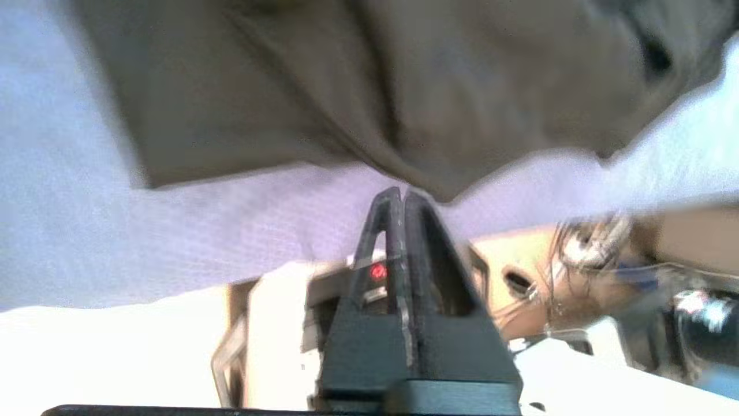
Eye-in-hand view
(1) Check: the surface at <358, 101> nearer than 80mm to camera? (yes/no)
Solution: no
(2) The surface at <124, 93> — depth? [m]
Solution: 0.160m
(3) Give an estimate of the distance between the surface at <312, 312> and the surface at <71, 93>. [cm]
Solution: 52.3cm
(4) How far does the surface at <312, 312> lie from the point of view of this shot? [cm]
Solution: 63.5cm
